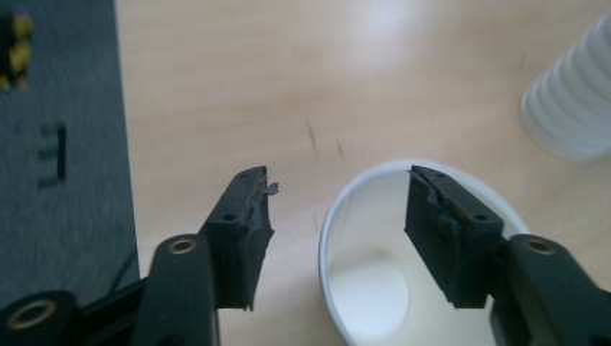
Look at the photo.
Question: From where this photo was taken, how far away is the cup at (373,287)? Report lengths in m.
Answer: 0.224 m

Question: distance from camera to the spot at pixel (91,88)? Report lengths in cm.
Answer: 106.6 cm

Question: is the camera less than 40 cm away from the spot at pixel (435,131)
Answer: Yes

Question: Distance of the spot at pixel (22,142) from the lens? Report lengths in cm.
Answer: 96.3 cm

